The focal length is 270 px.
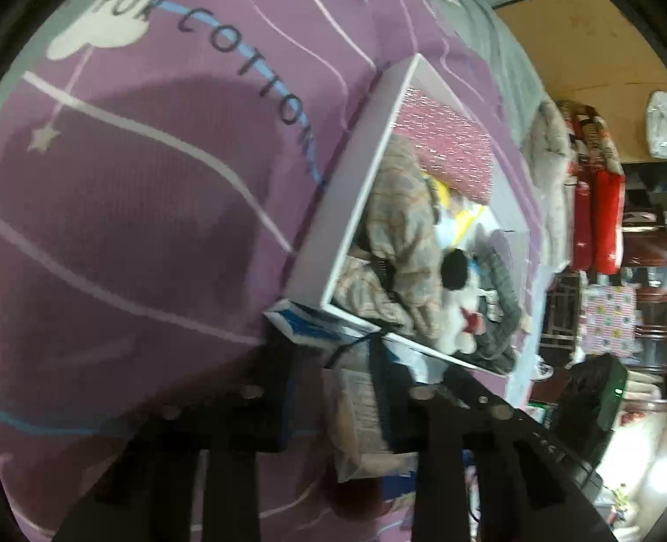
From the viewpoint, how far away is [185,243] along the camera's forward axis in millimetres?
74

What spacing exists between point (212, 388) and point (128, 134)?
0.310 feet

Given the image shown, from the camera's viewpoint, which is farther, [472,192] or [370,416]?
[472,192]

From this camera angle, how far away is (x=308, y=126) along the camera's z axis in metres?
0.102

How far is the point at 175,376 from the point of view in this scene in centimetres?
7.7

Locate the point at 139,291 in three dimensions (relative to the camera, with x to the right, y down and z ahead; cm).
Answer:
(-5.7, 0.6, 6.4)

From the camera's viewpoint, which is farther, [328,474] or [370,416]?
[328,474]

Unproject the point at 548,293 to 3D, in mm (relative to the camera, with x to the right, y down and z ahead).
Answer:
(1836, 189, 1750)

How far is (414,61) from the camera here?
0.478ft

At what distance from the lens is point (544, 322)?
5.650 ft

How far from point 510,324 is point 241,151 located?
246mm

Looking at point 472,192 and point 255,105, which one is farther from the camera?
point 472,192

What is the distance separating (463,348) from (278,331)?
0.459 feet

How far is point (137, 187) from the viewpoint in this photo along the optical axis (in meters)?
0.059

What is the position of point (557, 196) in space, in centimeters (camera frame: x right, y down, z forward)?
(63.1, -21.1, 54.0)

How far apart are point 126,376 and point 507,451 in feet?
0.377

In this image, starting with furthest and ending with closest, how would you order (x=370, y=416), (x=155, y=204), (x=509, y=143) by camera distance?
1. (x=509, y=143)
2. (x=370, y=416)
3. (x=155, y=204)

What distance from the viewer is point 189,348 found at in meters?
0.081

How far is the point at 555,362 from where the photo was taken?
1620 mm

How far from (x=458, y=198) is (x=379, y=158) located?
100mm

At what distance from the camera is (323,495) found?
0.124 meters

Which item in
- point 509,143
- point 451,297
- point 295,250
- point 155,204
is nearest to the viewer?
point 155,204

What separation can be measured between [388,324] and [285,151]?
0.301 ft
